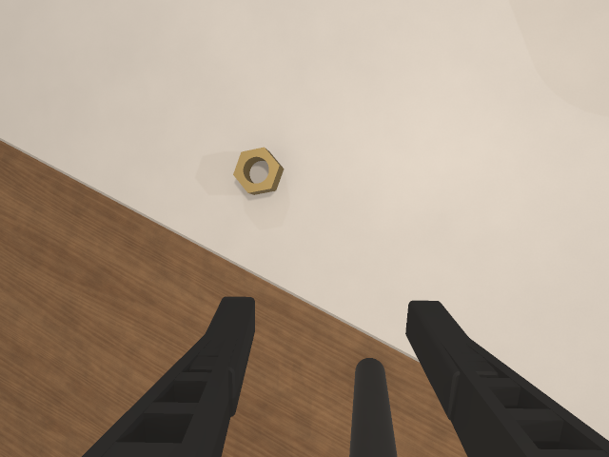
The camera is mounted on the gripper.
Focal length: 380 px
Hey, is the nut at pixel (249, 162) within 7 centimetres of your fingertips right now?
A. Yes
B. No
B. No
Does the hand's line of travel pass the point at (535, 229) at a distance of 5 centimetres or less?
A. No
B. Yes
A. No
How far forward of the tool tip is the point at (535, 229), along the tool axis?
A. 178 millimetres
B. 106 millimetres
B. 106 millimetres
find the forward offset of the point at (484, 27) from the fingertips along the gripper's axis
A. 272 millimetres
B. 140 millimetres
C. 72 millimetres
B. 140 millimetres
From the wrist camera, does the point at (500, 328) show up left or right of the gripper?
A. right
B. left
A. right
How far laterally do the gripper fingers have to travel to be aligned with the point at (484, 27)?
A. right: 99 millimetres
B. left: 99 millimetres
A. right: 99 millimetres
